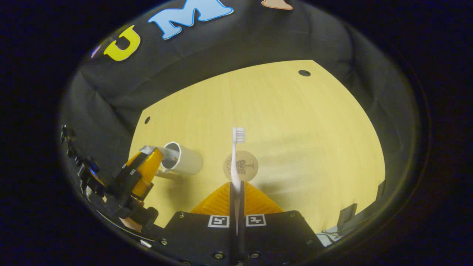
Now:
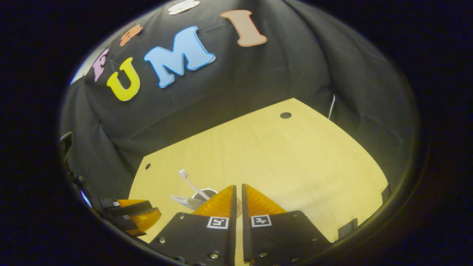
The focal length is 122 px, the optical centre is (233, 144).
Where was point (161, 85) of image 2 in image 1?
[165, 37]
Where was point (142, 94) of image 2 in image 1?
[141, 49]
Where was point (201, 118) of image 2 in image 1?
[209, 66]
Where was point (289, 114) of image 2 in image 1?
[308, 73]
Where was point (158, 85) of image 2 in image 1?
[162, 38]
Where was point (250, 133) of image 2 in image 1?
[264, 84]
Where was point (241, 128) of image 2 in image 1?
[254, 78]
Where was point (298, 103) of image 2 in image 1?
[317, 66]
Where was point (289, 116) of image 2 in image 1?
[307, 74]
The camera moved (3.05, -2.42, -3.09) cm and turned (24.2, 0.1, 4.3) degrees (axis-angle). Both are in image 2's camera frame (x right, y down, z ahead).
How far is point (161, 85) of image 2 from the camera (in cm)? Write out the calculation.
Same point in image 1: (165, 37)
Lens distortion: too large to triangulate
Estimated depth ≈ 42.5 cm
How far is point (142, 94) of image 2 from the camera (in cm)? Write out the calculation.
Same point in image 1: (141, 49)
Lens distortion: too large to triangulate
Estimated depth ≈ 44.2 cm
